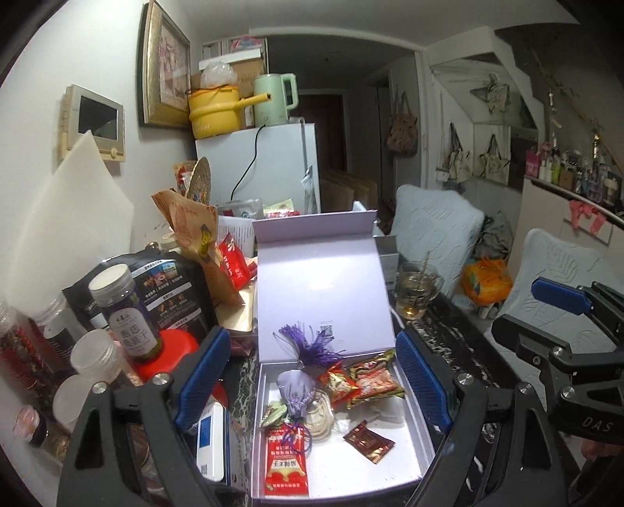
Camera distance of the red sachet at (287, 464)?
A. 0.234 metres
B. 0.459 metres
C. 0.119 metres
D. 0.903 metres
A
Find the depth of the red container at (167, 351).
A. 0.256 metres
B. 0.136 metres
A
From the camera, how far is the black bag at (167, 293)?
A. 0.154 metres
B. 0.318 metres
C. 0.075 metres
B
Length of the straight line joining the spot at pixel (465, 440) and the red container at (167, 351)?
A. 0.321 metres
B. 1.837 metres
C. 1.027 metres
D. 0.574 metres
A
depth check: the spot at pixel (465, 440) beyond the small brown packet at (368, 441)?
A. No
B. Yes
A
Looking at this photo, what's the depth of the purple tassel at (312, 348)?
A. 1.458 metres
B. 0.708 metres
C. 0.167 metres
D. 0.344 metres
D
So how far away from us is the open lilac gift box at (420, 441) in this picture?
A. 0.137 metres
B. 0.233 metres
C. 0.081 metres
B
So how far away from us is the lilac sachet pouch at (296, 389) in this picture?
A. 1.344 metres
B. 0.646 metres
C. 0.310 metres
C
